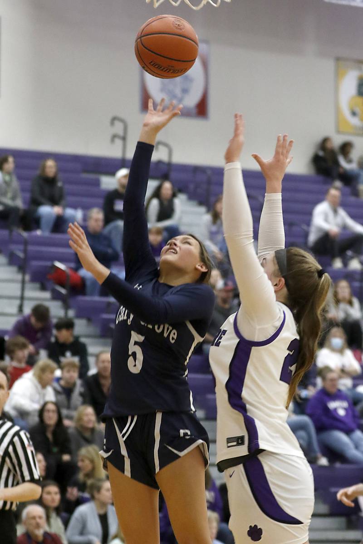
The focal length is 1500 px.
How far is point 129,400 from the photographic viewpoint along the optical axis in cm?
575

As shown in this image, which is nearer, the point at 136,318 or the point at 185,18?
the point at 136,318

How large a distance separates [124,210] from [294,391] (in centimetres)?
117

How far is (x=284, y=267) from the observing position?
18.2 ft

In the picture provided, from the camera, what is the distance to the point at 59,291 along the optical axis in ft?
57.1

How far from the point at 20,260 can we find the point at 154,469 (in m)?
13.2

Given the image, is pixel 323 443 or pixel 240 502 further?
pixel 323 443

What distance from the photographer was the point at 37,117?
26.7m

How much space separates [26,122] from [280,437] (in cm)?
2161

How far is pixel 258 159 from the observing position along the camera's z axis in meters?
5.89

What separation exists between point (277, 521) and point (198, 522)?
2.06 feet

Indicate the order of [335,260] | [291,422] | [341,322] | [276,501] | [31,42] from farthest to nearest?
[31,42] → [335,260] → [341,322] → [291,422] → [276,501]

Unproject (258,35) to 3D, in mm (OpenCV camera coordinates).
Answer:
(1537, -4701, 29774)

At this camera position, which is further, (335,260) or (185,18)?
(185,18)

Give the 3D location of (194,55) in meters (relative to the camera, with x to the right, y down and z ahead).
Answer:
(0.07, -1.10, 7.62)

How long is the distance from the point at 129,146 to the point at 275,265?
22482mm

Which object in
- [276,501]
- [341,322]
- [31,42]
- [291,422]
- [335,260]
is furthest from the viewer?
[31,42]

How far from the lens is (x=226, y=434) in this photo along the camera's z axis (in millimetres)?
5256

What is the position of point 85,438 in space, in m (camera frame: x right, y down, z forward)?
(-0.85, 1.47, 13.21)

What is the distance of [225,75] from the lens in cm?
2942

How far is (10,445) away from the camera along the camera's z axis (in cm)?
655

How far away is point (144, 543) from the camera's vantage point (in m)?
5.72

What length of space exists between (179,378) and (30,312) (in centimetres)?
1069
